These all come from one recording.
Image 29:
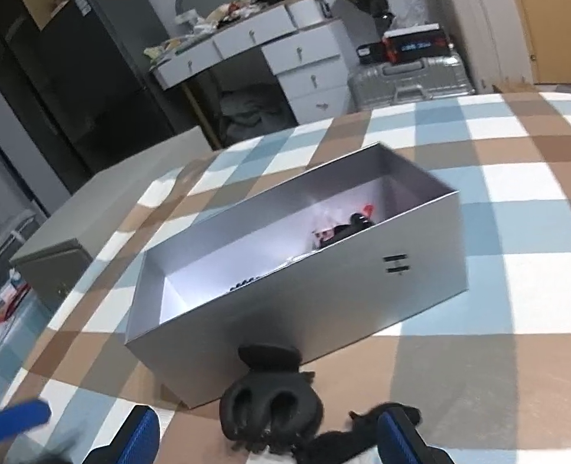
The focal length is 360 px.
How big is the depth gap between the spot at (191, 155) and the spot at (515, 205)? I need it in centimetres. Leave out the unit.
45.1

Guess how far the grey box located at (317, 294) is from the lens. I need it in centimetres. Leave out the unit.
17.3

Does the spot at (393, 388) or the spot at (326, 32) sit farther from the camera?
spot at (326, 32)

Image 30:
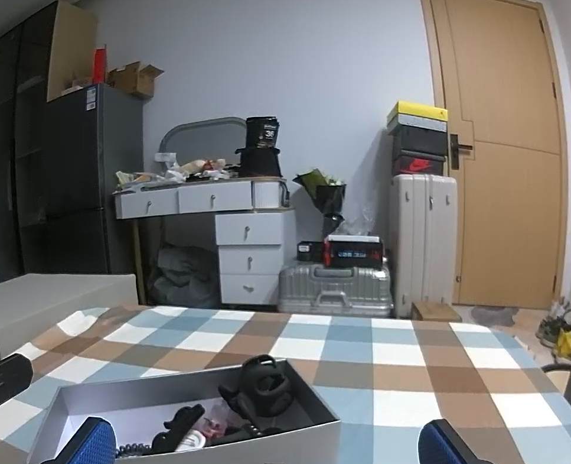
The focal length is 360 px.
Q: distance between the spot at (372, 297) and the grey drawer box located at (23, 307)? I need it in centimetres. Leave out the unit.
125.8

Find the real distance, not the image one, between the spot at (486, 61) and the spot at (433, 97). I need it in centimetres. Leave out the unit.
49.0

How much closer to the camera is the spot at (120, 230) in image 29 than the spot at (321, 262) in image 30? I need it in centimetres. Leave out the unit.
107.1

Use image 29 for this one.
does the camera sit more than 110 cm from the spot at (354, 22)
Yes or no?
Yes

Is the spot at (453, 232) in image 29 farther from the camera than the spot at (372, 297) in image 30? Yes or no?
No

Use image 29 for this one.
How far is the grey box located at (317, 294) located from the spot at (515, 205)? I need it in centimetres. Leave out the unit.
17.7

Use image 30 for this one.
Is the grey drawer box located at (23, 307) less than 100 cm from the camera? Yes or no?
Yes

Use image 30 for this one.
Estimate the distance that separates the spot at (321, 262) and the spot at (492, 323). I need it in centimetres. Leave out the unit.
102.7

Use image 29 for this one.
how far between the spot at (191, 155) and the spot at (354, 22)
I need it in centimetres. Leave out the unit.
155.9

